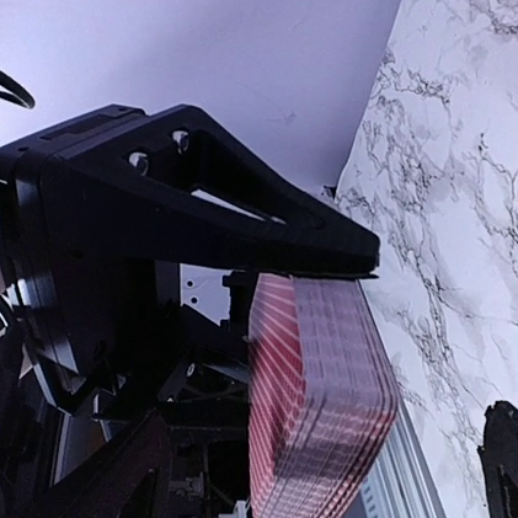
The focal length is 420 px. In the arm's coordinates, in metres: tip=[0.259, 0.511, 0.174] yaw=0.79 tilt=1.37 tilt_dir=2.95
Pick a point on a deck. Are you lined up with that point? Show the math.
Deck: at (315, 401)
Spot straight below the gripper: (328, 434)
Error right in the picture ≈ 0.028 m, ignoring height (the point only appears left of the landing spot because of the viewpoint)
Error up in the picture ≈ 0.006 m
Picture right, in the arm's axes = (cos(yaw), sin(yaw)) = (cos(0.79), sin(0.79)) = (0.704, 0.710)
Picture up, in the arm's axes = (-sin(yaw), cos(yaw)) = (-0.710, 0.704)
Move = error right × picture right + error up × picture up = 0.028 × (0.704, 0.710) + 0.006 × (-0.710, 0.704) = (0.015, 0.024) m
Goal = tip + move = (0.259, 0.511) + (0.015, 0.024) = (0.274, 0.535) m
Length of the move = √(0.015² + 0.024²) = 0.028 m
Lined up (within 0.02 m)? 0.028 ≥ 0.02, so no
